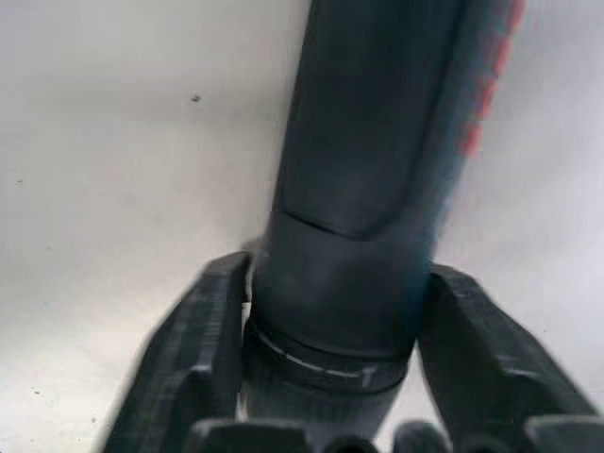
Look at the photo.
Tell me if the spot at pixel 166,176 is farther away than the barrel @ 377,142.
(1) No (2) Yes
2
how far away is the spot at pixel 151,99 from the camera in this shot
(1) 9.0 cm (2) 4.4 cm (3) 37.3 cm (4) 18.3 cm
1
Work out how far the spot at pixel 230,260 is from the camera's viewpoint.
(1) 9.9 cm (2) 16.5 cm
1
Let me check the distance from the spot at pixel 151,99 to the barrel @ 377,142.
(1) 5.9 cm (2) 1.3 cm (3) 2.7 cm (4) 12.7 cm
1
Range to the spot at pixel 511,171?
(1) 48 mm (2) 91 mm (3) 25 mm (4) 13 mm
2
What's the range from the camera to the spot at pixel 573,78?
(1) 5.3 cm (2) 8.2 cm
2
